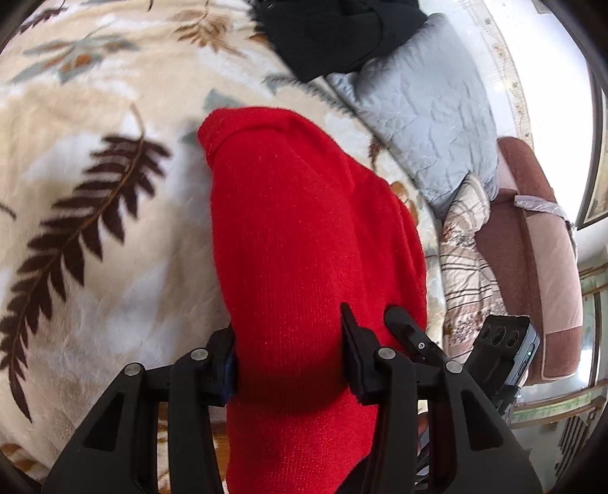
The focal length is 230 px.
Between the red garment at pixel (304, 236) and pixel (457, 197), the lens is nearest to the red garment at pixel (304, 236).
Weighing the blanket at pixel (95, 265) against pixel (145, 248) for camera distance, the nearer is the blanket at pixel (95, 265).
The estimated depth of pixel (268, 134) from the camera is 14.0 cm.
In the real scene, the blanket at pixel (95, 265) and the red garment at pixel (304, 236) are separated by 12.3 cm, point to point.
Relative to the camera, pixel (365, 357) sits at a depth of 8.2 cm.
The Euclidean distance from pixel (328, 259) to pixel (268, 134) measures 9.0 cm.
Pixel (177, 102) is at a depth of 16.0 cm.
